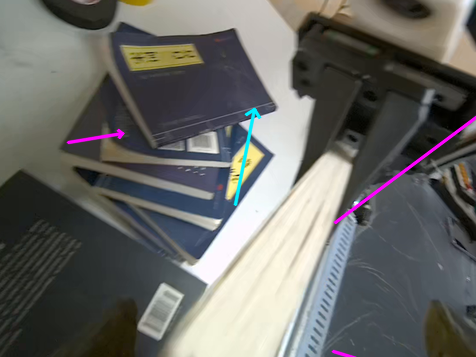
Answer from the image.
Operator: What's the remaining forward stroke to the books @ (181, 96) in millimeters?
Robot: Around 262 mm.
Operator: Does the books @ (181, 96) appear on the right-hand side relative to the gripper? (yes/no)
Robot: No.
